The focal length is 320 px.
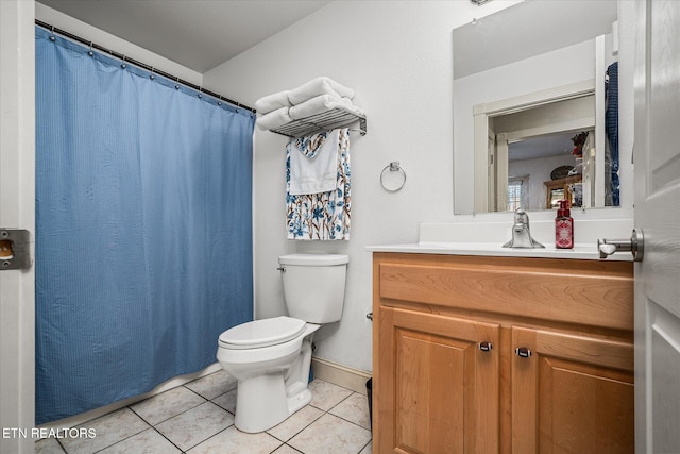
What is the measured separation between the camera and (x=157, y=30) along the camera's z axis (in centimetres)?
220

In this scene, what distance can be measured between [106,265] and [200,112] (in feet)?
3.52

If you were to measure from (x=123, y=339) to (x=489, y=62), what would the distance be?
2.26m

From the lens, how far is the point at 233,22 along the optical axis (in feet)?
7.00

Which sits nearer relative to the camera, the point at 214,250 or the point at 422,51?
the point at 422,51

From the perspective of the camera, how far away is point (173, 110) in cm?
193

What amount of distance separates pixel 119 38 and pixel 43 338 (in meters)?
2.06

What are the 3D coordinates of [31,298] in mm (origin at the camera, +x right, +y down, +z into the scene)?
(-574, 132, 592)

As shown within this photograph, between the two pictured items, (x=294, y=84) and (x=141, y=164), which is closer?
(x=141, y=164)

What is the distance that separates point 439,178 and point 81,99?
179 cm

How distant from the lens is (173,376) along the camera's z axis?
1.89 m

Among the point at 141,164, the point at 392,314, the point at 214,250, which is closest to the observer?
the point at 392,314

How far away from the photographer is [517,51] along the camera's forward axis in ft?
4.58

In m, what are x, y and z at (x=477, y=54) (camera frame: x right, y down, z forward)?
(0.64, -0.80, 1.48)

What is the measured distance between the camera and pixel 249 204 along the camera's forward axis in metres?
2.34

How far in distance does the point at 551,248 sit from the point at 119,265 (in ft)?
6.53

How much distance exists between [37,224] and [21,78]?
1152mm

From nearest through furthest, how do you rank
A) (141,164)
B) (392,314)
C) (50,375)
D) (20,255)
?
(20,255), (392,314), (50,375), (141,164)

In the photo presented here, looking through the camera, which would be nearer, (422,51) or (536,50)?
(536,50)

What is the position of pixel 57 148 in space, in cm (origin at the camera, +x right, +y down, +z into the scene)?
(-130, -36, 147)

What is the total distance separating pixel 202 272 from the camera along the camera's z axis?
2.03 m

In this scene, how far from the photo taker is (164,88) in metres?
1.88

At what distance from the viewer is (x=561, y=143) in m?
1.29
